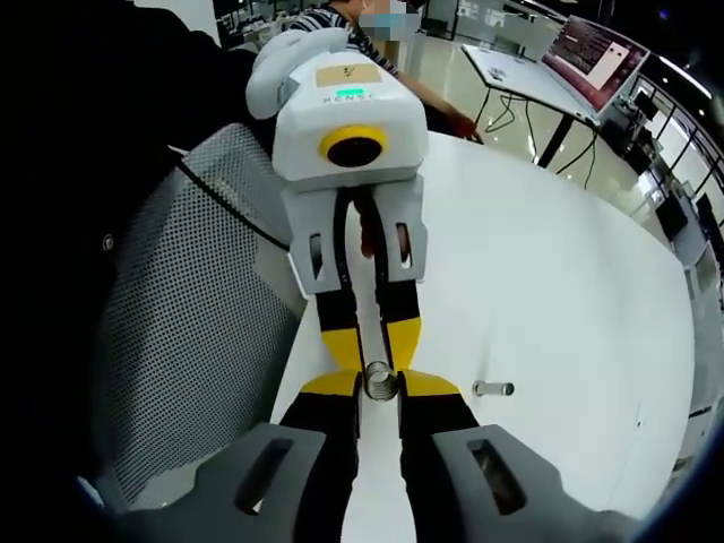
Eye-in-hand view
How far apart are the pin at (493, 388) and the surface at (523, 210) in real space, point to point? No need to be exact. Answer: 28 cm
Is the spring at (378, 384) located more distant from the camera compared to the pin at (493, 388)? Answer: No
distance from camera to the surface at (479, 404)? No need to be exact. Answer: 20 cm
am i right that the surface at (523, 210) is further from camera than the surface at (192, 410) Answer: Yes
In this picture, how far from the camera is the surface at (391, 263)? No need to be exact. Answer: 14 cm
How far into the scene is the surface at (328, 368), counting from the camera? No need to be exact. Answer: 22 cm
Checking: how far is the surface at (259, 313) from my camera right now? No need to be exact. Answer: 22 cm
